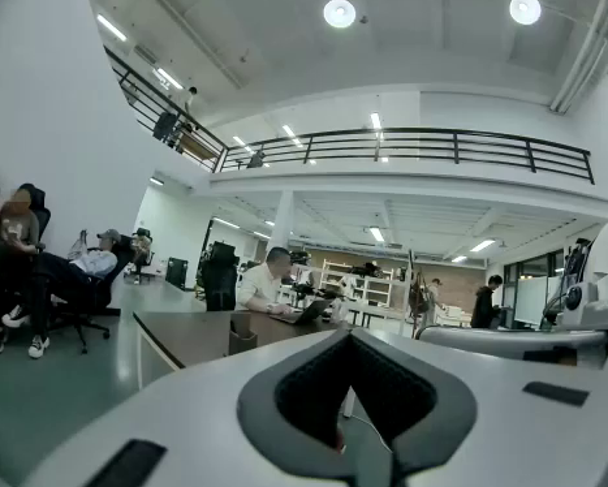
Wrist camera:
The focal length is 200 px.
Question: For this image, is the point at (382,103) less than 6 meters away from the camera?
Options: Yes | No
Answer: Yes

Question: is the camera less than 2 meters away from the point at (356,211)
Options: Yes | No
Answer: No

Question: What is the distance between the camera and the point at (449,126)?
Options: 2.48 meters | 4.04 meters
Answer: 2.48 meters

Question: I'm wondering how far the point at (382,103) is from the point at (356,211).
Options: 5.82 meters | 10.98 meters | 3.08 meters | 20.73 meters
Answer: 3.08 meters

Question: How far off is the point at (511,207) from whoever took this picture?
Options: 1.06 meters | 1.74 meters
Answer: 1.74 meters

Question: what is distance between the point at (236,202) and the point at (497,103)
Options: 9.74 meters | 22.47 meters | 6.41 meters | 14.79 meters
Answer: 6.41 meters

Question: How far apart are the point at (375,82) and the point at (449,126) in real space, point to point?
Options: 2.90 meters | 1.74 meters
Answer: 1.74 meters

Question: From the camera, how far is the point at (497,103)?
Options: 0.94 meters | 0.44 meters | 2.00 meters
Answer: 2.00 meters

